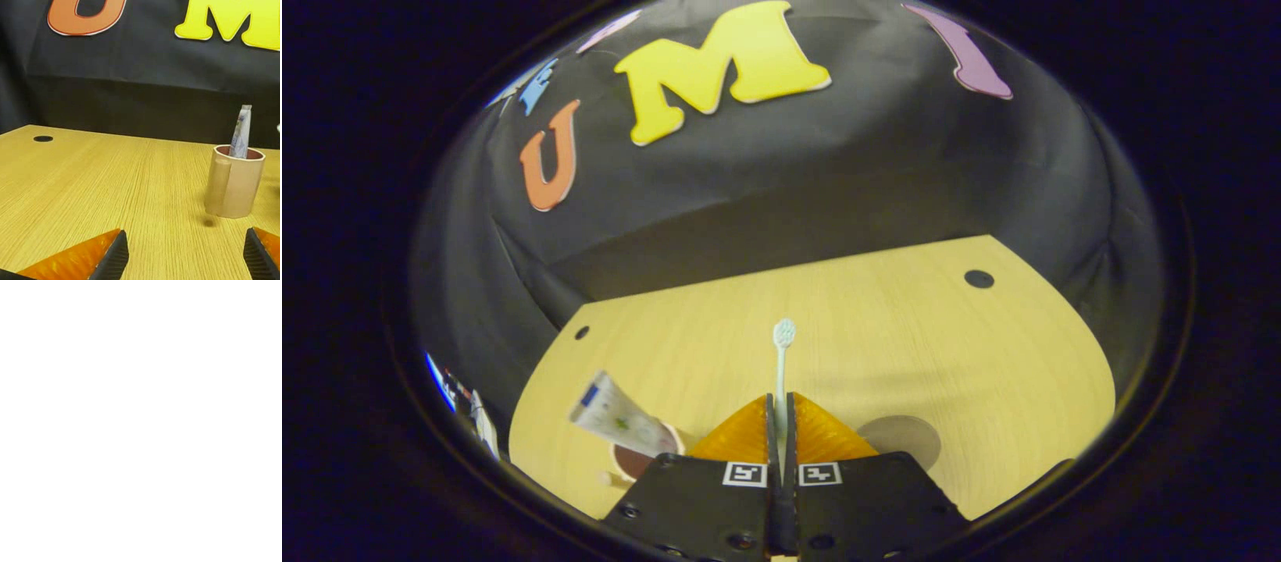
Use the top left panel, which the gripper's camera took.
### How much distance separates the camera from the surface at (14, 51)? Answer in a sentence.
The camera is 0.692 m from the surface at (14, 51).

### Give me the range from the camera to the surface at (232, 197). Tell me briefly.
0.281 m or so.

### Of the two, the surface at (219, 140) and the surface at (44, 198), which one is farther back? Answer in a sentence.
The surface at (219, 140) sits farther back.

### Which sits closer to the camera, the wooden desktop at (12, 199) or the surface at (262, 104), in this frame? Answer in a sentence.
It's the wooden desktop at (12, 199).

